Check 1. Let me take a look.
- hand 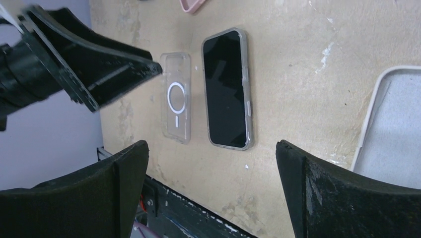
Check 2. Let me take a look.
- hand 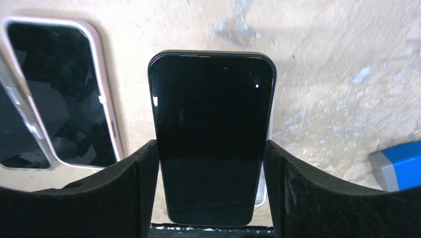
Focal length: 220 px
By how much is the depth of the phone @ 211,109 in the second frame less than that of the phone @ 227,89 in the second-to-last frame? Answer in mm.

153

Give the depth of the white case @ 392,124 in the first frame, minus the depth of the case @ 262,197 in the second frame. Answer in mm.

-90

